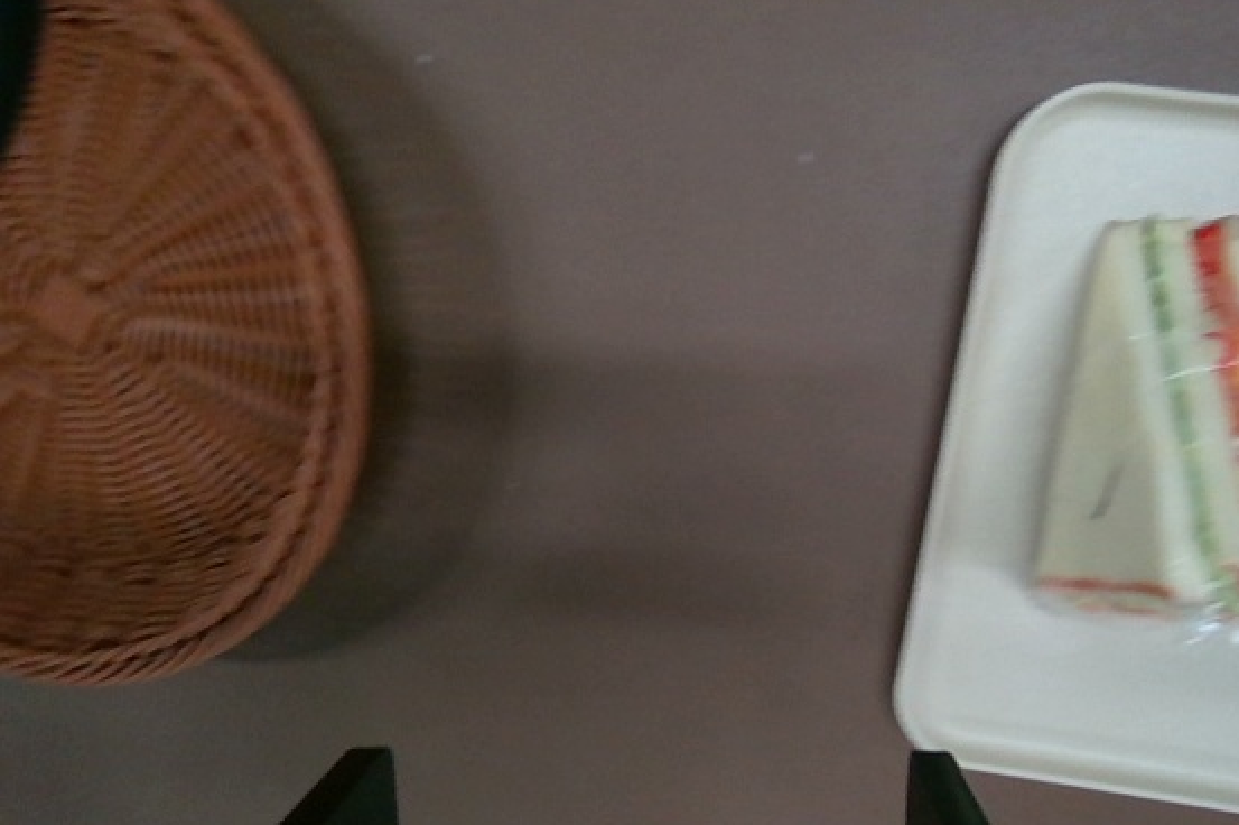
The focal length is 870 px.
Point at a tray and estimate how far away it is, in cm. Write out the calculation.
Pixel: (1076, 698)
Endpoints: (1160, 798), (1232, 100)
Size in pixels = sqrt((1232 - 1160)**2 + (798 - 100)**2) = 702 px
True size ~ 27.2 cm
Distance from the camera = focal length * true size / size in pixels = 870 * 27.2 / 702 = 33.7 cm
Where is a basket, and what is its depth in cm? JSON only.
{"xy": [160, 362], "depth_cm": 35.4}
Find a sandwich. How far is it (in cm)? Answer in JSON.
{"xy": [1184, 431], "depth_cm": 25.8}
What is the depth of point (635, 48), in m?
0.314
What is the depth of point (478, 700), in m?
0.393
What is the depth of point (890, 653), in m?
0.365
